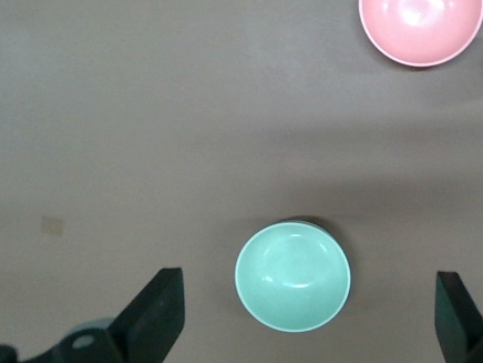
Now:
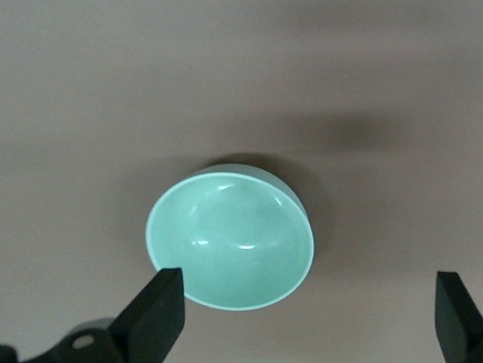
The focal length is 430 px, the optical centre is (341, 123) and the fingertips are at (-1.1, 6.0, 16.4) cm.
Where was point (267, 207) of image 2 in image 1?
[317, 253]
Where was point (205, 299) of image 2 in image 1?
[268, 322]
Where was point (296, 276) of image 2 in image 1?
[335, 307]
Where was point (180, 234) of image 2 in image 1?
[254, 272]
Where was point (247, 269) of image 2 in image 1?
[301, 301]
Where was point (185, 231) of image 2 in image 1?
[258, 269]
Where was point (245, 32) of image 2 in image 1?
[307, 135]
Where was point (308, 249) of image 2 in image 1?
[345, 285]
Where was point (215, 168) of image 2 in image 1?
[284, 221]
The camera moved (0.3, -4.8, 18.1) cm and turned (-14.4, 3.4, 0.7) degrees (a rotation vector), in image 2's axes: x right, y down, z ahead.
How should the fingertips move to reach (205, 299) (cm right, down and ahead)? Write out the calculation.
Match in image 1: (268, 322)
Lens distortion: small
Without the rotation = (268, 322) rotated by (14.4, -3.4, -0.7) degrees = (250, 205)
Shift in y = 205 - 299 = -94 px
Pixels from centre = 205 - 123 = 82 px
Depth = (focal length * move down - pixels from centre * move ahead) / shift = (430 * (-4.8) - 82 * 18.1) / (-94) = (-2064 - 1484.2) / (-94) = -3548.2 / (-94) = 37.7 cm
Right of the camera ≈ -12.1 cm
Down from the camera ≈ 15.5 cm
From the fingertips = (right, down, depth) - fingertips = (-12.1, 15.5, 37.7) - (-1.1, 6.0, 16.4) = (-11.0, 9.5, 21.3) cm
Between the fingers? no
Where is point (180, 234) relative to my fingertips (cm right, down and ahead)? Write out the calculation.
Match in image 1: (254, 272)
Lens distortion: small
Without the rotation = (254, 272) rotated by (14.4, -3.4, -0.7) degrees = (233, 161)
Shift in y = 161 - 234 = -73 px
Pixels from centre = 161 - 123 = 38 px
Depth = (focal length * move down - pixels from centre * move ahead) / shift = (430 * (-4.8) - 38 * 18.1) / (-73) = (-2064 - 687.8) / (-73) = -2751.8 / (-73) = 37.7 cm
Right of the camera ≈ -14.3 cm
Down from the camera ≈ 9.8 cm
From the fingertips = (right, down, depth) - fingertips = (-14.3, 9.8, 37.7) - (-1.1, 6.0, 16.4) = (-13.2, 3.8, 21.3) cm
Between the fingers? no
